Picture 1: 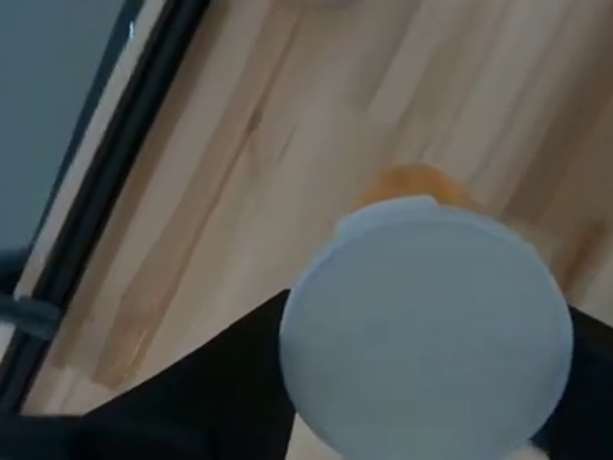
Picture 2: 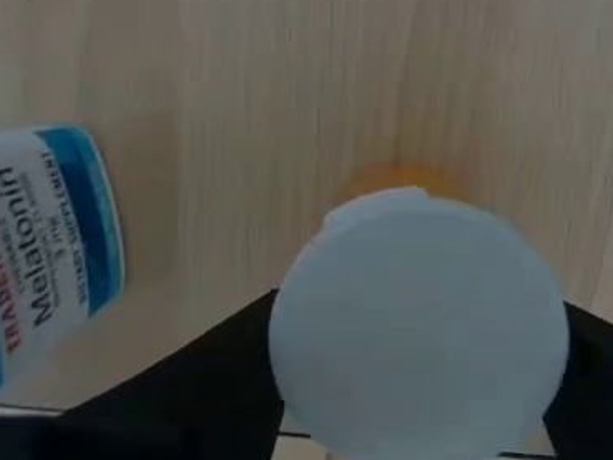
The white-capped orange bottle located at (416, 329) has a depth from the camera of 8 cm.
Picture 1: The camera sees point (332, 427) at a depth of 9 cm.
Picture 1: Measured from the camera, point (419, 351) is 8 cm away.
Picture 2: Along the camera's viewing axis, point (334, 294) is 8 cm out.
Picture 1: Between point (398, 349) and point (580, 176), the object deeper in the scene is point (580, 176).
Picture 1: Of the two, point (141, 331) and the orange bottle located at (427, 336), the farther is point (141, 331).
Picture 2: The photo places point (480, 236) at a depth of 7 cm.
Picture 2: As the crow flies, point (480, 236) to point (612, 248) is 25 cm.
